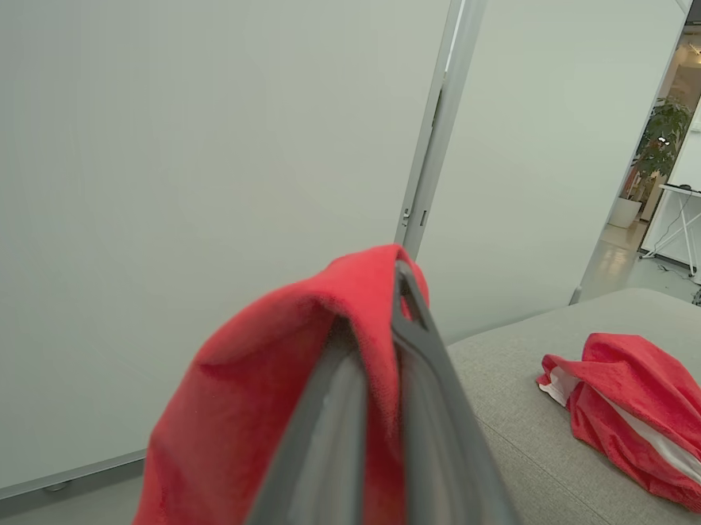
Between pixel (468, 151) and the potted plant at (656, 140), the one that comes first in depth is pixel (468, 151).
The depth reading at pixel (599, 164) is 1137mm.
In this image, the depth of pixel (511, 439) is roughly 452mm.
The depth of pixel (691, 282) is 3049mm.
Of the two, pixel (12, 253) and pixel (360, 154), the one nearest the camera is pixel (12, 253).
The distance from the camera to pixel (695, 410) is 390mm.
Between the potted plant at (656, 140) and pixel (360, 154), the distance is 4362mm.
